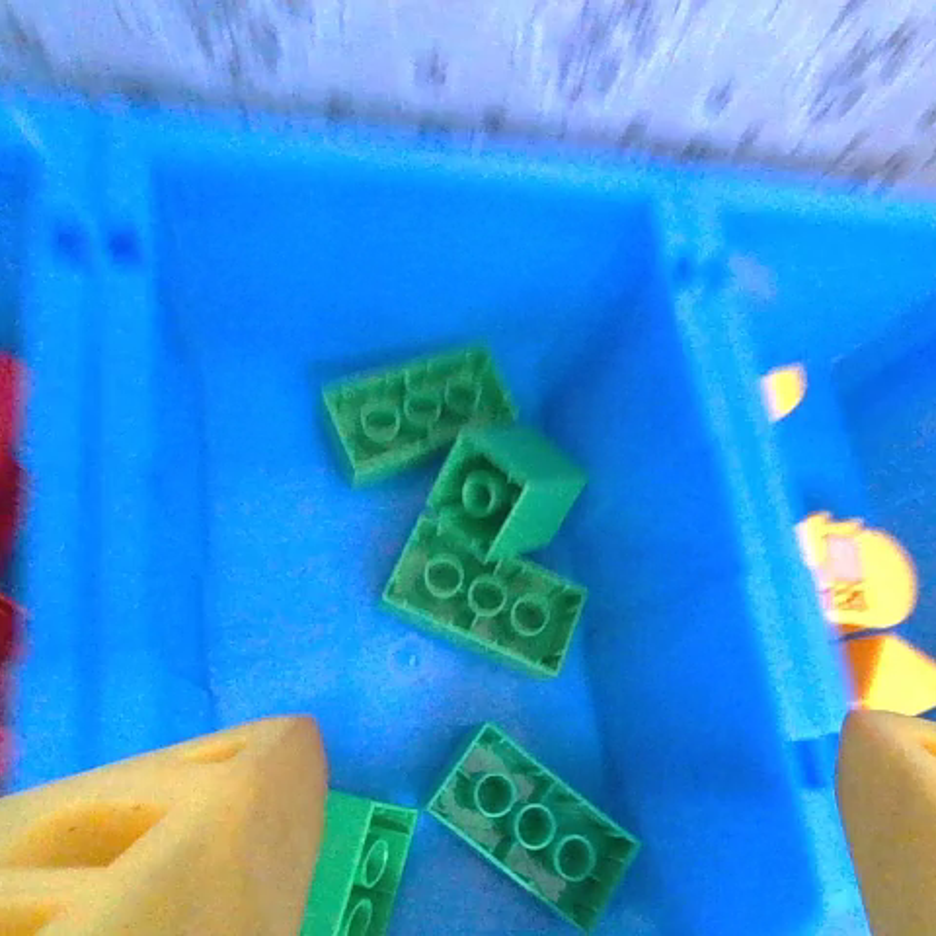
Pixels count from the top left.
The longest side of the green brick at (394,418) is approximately 63 millimetres.
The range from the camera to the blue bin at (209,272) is 211 millimetres.
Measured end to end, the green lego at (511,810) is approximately 63 millimetres.
